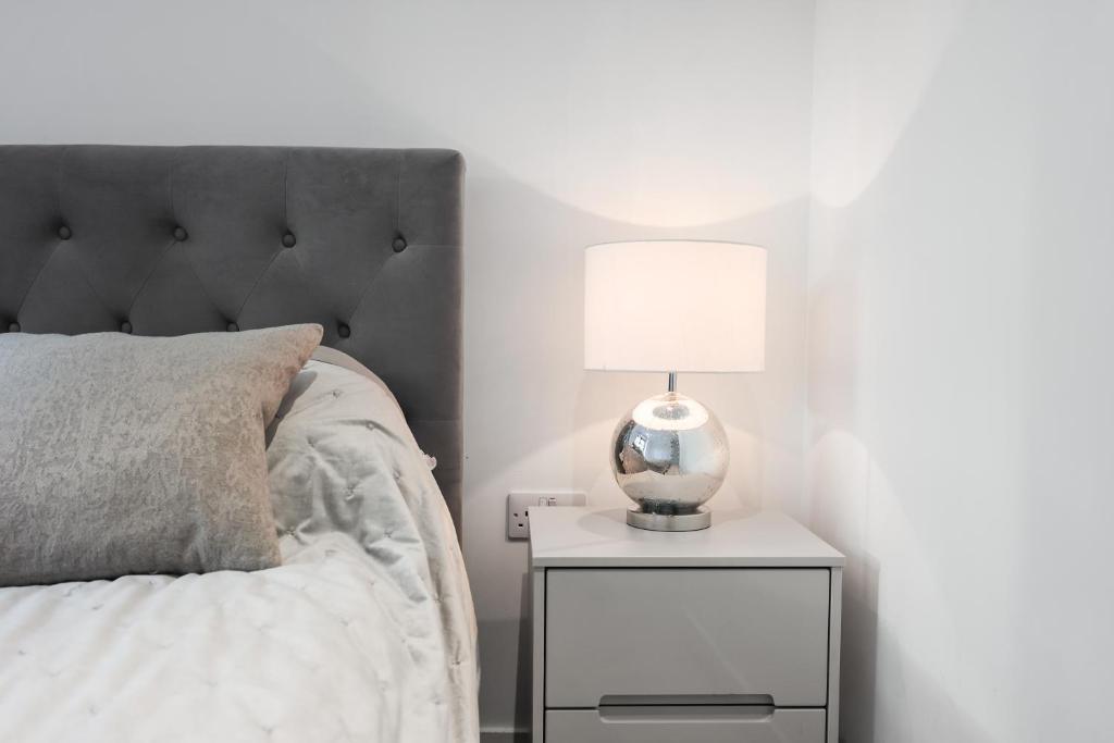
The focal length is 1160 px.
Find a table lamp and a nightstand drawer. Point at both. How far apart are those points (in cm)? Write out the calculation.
Table lamp: pixel (673, 339), depth ~ 182.8 cm
Nightstand drawer: pixel (685, 635), depth ~ 176.5 cm
Difference in the image plane ~ 45.1 cm
Depth difference = 182.8 - 176.5 = 6.3 cm
Straight-line distance = sqrt(difference in the image plane**2 + depth difference**2) = sqrt(45.1**2 + 6.3**2) = 45.5 cm
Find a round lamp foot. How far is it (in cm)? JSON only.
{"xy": [669, 520], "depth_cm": 190.7}
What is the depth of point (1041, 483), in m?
1.449
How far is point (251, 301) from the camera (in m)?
1.981
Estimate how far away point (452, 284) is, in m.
1.994
